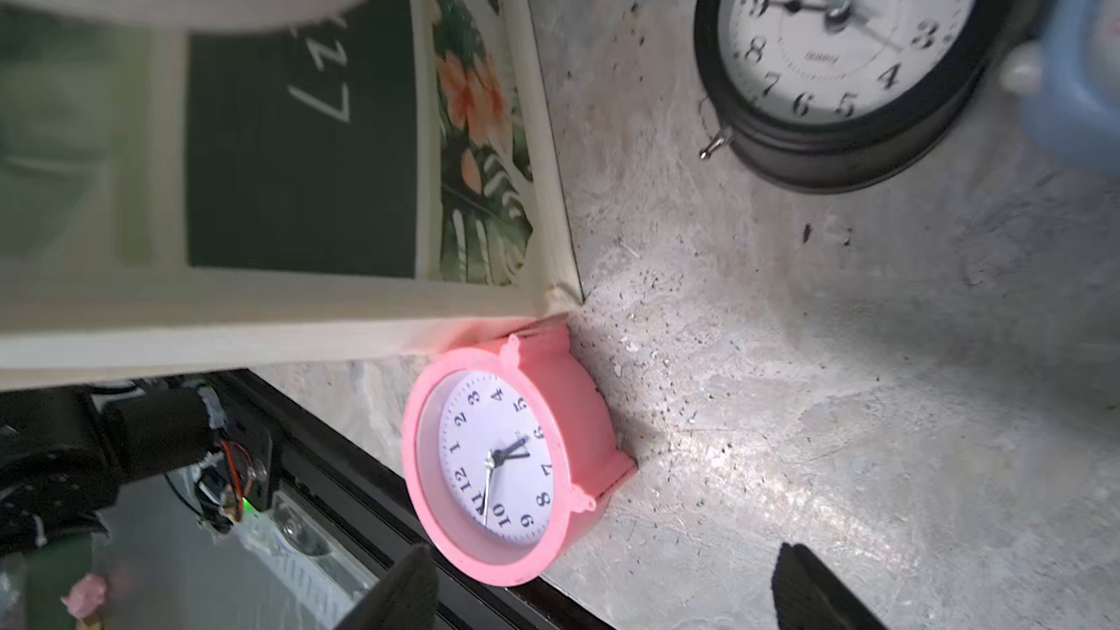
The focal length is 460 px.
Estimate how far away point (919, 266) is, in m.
0.163
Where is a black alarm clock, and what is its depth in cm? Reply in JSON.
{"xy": [843, 26], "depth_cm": 13.9}
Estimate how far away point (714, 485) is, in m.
0.201
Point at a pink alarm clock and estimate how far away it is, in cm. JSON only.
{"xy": [499, 473], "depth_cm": 22.8}
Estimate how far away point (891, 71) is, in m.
0.134
